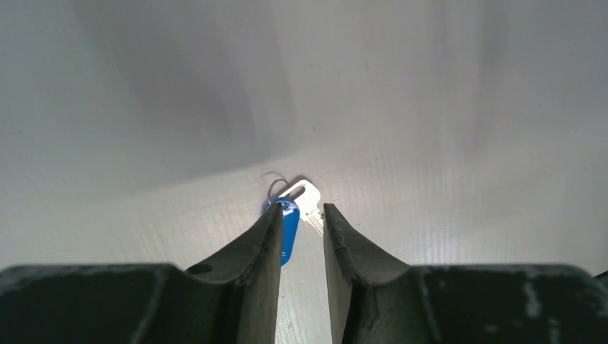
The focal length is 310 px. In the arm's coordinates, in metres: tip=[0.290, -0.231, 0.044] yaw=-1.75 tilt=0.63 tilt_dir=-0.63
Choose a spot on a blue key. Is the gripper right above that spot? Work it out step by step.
Blue key: pixel (290, 207)
Where the gripper would land: (284, 186)
Error right in the image ≈ 0.002 m
Error up in the image ≈ -0.011 m
Image right, in the arm's axes = (cos(yaw), sin(yaw)) = (cos(-1.75), sin(-1.75)) = (-0.178, -0.984)
Image up, in the arm's axes = (-sin(yaw), cos(yaw)) = (0.984, -0.178)
Move = error right × image right + error up × image up = 0.002 × (-0.178, -0.984) + (-0.011) × (0.984, -0.178) = (-0.011, 0.000) m
Target = tip + move = (0.290, -0.231) + (-0.011, 0.000) = (0.279, -0.231) m
Distance to move = √((-0.011)² + 0.000²) = 0.011 m
Lined up (within 0.02 m)? 0.011 < 0.02, so yes
